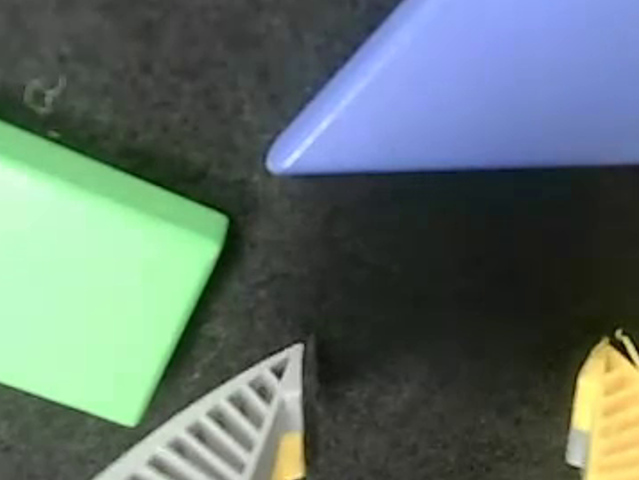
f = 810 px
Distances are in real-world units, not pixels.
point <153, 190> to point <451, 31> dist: 42 millimeters.
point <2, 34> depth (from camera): 96 millimeters.
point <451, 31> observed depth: 86 millimeters.
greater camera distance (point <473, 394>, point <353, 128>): Point <473, 394>.
